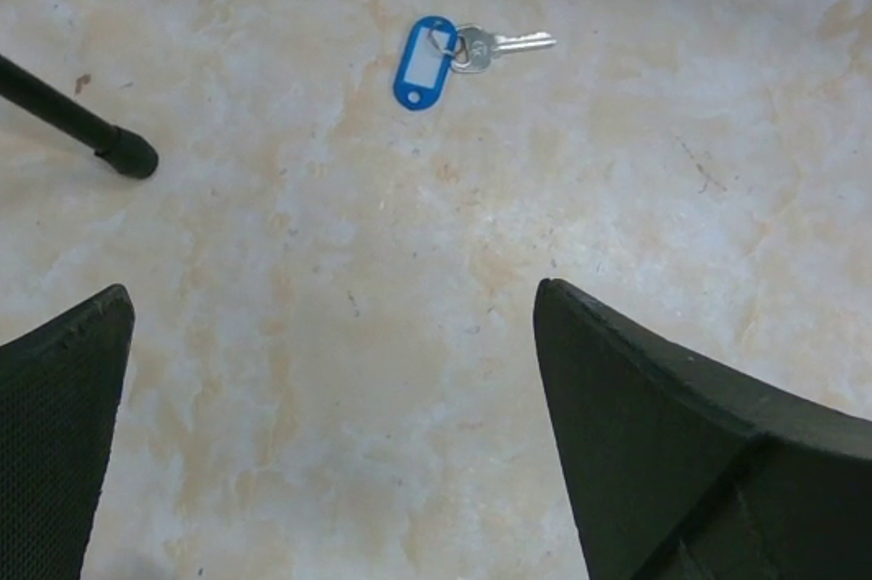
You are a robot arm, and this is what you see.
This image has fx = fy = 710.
| the blue oblong plastic key tag side-to-side offset (millimetres) | right 43 |
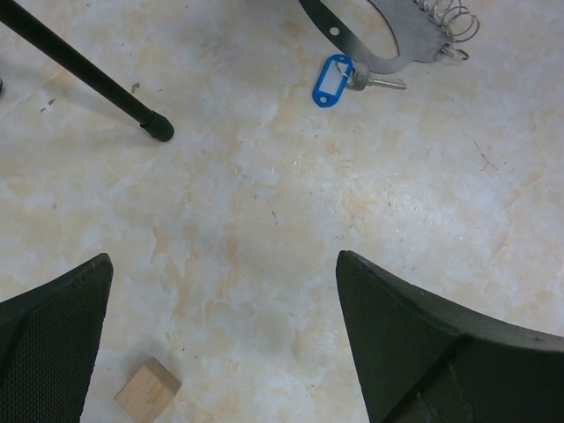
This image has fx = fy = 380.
| the blue oblong plastic key tag side-to-side offset (millimetres) | right 88 |
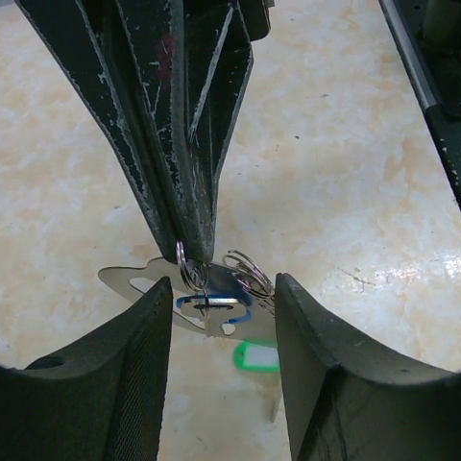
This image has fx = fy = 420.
| the green tag side-to-side offset (millimetres) | right 17 |
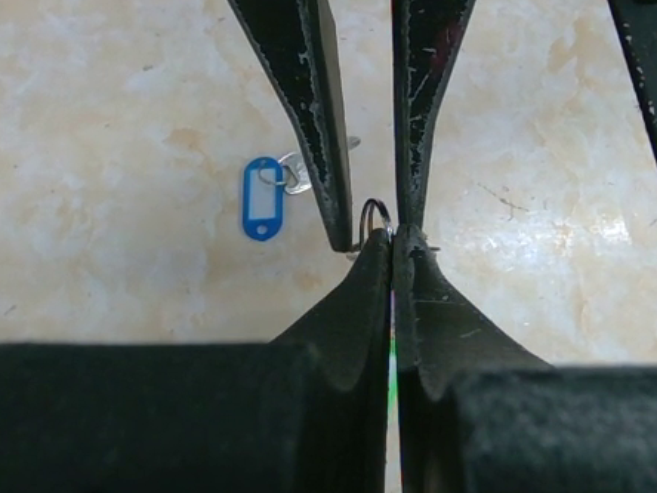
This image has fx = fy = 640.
| the blue oblong plastic key tag side-to-side offset (millimetres) | left 76 |
